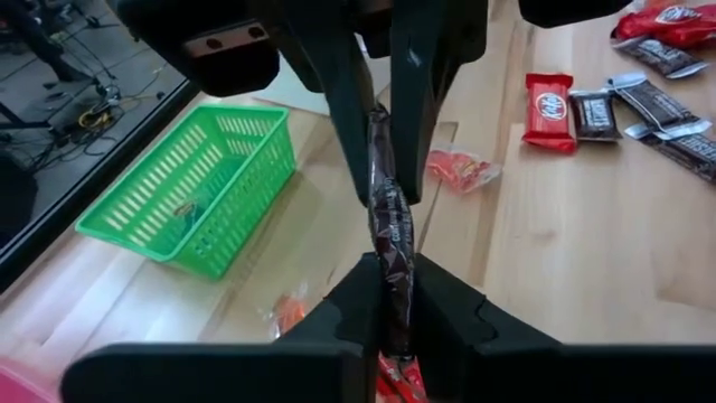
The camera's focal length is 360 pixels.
Question: For point 462,308 and point 294,241, which is farther from the camera?
Answer: point 294,241

Question: Can you tell how far point 680,240 is from the camera? In metres, please.
Answer: about 0.208 m

Question: What's the straight distance from point 462,308 over to point 294,241? In metres, please.
Answer: about 0.222 m

Question: How far from the camera would you say point 464,84 is? In metres, please.
Answer: about 0.354 m

Question: is point 694,258 behind point 401,303 depth-wise
Answer: yes

Question: Depth to point 62,157, please. In metres, please.
Answer: about 2.327 m

Question: What's the length of the vector from point 464,84 to point 694,258? In metres, please.
Answer: about 0.230 m

